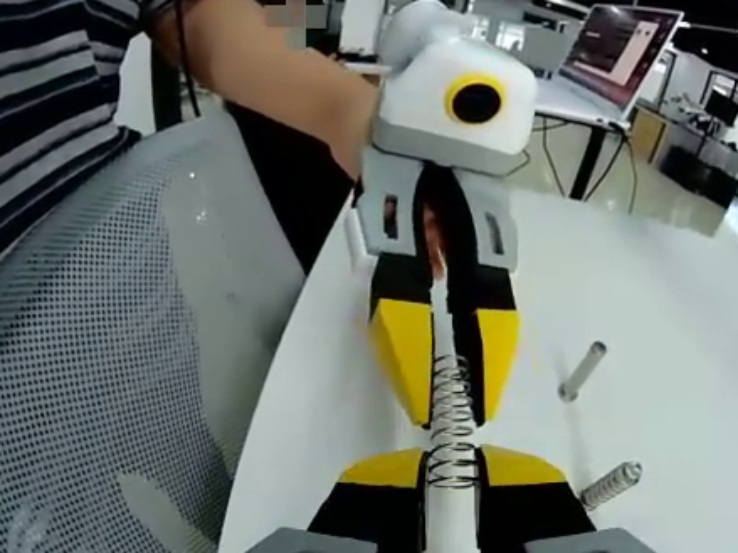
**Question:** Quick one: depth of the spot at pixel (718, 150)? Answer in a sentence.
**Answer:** In this image, the depth of the spot at pixel (718, 150) is roughly 269.7 cm.

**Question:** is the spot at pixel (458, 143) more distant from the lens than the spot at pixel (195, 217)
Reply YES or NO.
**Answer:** NO.

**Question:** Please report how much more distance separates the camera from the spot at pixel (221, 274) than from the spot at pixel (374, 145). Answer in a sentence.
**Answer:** In this image, the spot at pixel (221, 274) is behind the spot at pixel (374, 145) by roughly 7.7 cm.

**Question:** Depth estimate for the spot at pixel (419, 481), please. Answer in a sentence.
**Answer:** The camera sees the spot at pixel (419, 481) at a depth of 8.5 cm.

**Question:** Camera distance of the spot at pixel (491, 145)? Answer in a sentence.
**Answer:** Looking through the camera, the spot at pixel (491, 145) is about 16.1 cm away.

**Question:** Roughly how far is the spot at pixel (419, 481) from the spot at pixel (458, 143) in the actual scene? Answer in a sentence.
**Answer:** The Euclidean distance from the spot at pixel (419, 481) to the spot at pixel (458, 143) measures 14.8 cm.

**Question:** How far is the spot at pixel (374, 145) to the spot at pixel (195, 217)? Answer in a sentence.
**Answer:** The vector from the spot at pixel (374, 145) to the spot at pixel (195, 217) has a length of 14.1 cm.

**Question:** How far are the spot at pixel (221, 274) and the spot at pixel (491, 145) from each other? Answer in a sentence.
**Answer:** As the crow flies, the spot at pixel (221, 274) to the spot at pixel (491, 145) is 20.5 cm.

